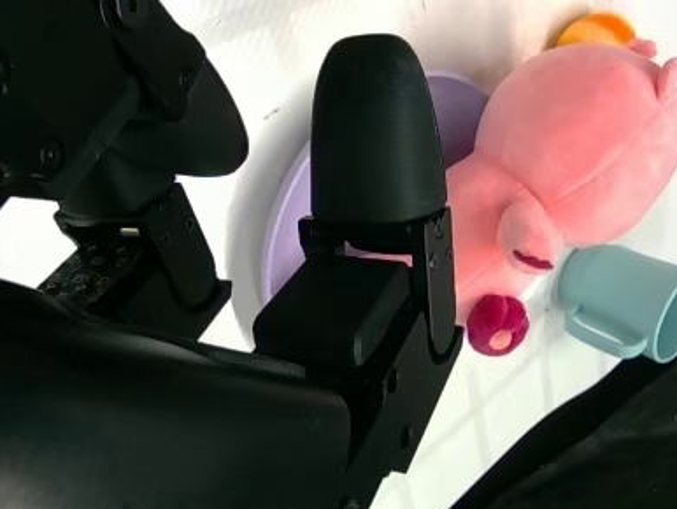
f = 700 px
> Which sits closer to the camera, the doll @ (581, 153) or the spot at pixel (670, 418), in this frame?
The doll @ (581, 153).
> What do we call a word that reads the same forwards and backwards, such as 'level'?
a palindrome
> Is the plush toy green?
No, the plush toy is pink.
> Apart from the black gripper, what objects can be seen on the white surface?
pink plush toy, mug, purple dish, orange object
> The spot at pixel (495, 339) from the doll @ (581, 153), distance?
10.0 cm.
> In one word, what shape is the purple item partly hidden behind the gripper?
round
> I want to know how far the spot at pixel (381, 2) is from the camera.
35.5 cm.
